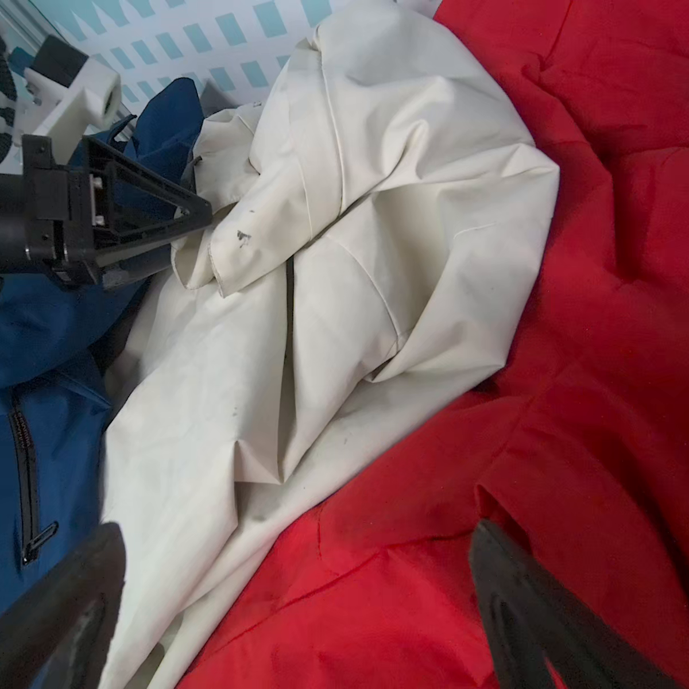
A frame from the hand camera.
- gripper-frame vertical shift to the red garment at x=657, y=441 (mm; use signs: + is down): -3
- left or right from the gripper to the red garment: right
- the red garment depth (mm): 125
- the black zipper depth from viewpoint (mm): 284
